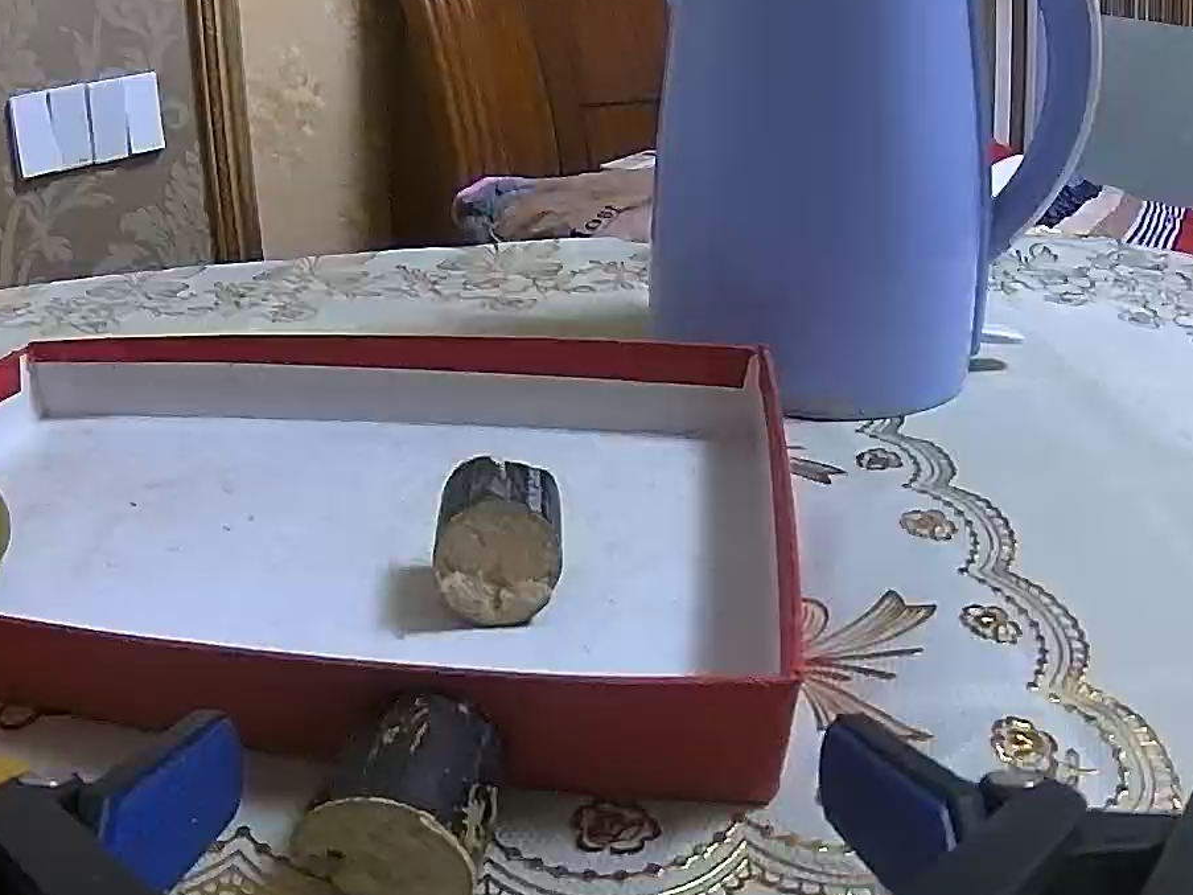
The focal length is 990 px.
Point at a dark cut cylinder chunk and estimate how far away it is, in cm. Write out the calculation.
Location: (502, 532)
Edge pixels: (496, 460), (496, 624)
Size in pixels = 624 − 460 = 164 px
Physical size ≈ 4.3 cm
Depth = focal length × physical size / size in pixels = 990 × 4.3 / 164 = 26.0 cm
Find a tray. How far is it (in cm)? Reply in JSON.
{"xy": [223, 508], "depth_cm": 32.4}
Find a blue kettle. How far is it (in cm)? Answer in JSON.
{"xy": [825, 216], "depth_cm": 35.9}
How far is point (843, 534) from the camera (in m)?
0.298
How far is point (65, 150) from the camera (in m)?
0.914
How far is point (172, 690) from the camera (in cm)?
20.7
